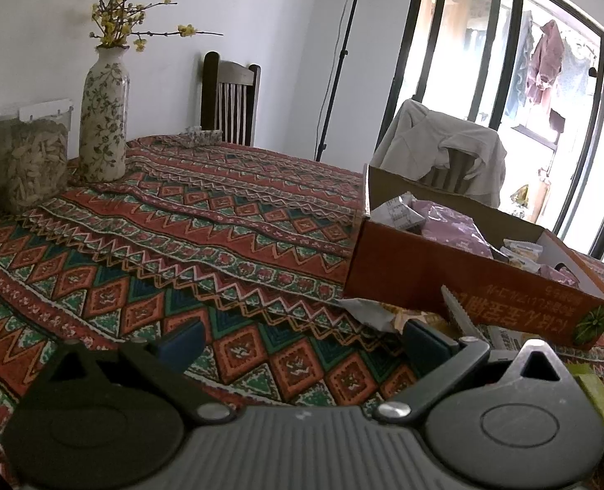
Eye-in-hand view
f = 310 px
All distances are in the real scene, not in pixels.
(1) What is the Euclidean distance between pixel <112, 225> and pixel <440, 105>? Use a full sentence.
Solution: A straight line from pixel <112, 225> to pixel <440, 105> would be 2.11 metres long.
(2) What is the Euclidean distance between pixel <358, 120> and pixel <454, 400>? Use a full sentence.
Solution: A straight line from pixel <358, 120> to pixel <454, 400> would be 1.93 metres long.
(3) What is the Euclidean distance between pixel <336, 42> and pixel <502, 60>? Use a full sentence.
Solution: A straight line from pixel <336, 42> to pixel <502, 60> would be 1.20 metres long.
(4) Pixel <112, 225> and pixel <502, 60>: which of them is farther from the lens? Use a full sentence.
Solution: Comparing pixel <112, 225> with pixel <502, 60>, the object at greater depth is pixel <502, 60>.
